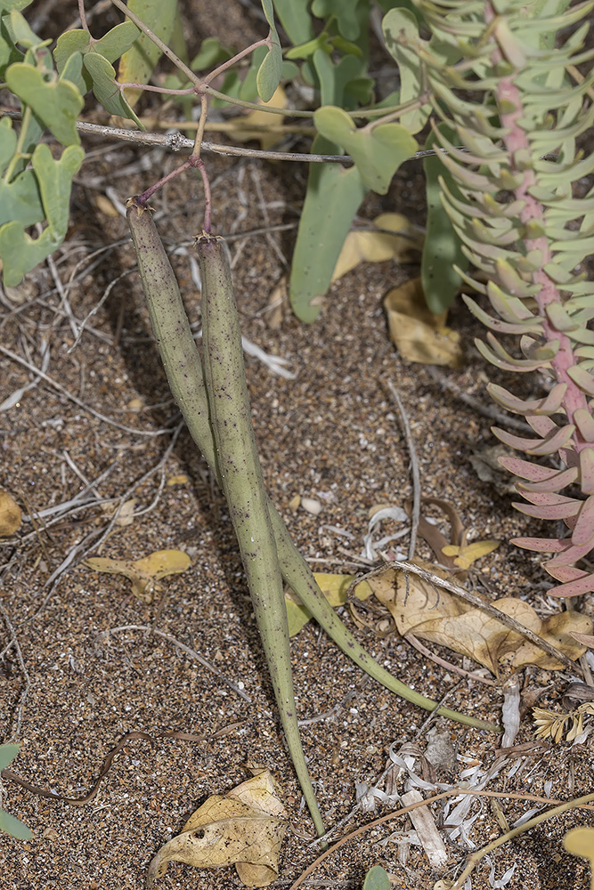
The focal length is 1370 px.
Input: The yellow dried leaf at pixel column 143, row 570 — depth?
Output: Around 0.240 m.
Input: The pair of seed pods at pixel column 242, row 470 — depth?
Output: Around 0.197 m.
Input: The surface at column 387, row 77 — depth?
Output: Around 0.313 m.
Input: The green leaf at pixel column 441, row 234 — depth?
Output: Around 0.253 m.
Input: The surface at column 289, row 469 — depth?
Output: Around 0.258 m.
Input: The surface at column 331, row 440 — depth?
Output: Around 0.262 m.
